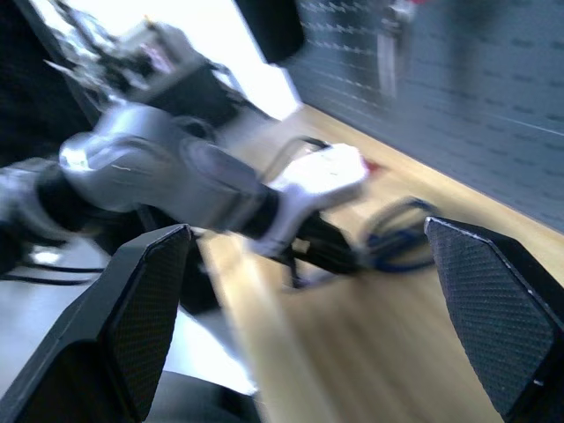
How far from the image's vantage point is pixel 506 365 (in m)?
0.069

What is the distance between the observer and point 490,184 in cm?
33.3

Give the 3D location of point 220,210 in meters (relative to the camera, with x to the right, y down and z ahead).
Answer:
(-0.045, 0.000, 0.277)

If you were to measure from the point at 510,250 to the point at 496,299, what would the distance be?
0.011 meters

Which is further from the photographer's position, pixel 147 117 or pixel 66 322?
pixel 147 117

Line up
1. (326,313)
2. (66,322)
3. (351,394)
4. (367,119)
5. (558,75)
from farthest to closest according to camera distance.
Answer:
1. (367,119)
2. (326,313)
3. (351,394)
4. (558,75)
5. (66,322)

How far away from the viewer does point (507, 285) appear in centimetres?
6.8

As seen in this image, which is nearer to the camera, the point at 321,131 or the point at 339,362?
the point at 339,362

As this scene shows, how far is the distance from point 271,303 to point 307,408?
113mm

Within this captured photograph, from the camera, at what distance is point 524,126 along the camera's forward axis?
258 mm

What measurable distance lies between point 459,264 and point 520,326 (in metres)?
0.023

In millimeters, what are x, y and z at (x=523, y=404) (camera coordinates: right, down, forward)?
(47, 37, 65)

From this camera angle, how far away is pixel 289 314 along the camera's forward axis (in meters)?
0.345

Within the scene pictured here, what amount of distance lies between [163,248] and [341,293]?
0.275m

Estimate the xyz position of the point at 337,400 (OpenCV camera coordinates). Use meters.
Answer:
(0.047, 0.149, 0.269)

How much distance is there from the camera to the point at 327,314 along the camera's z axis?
32.5 cm

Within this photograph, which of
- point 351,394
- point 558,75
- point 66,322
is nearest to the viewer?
point 66,322

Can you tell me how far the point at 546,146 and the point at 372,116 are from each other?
0.245 m

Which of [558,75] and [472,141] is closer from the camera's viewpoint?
[558,75]

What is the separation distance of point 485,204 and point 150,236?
33.7 cm

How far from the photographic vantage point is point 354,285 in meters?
0.332

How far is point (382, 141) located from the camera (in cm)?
48.8

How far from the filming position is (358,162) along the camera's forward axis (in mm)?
283
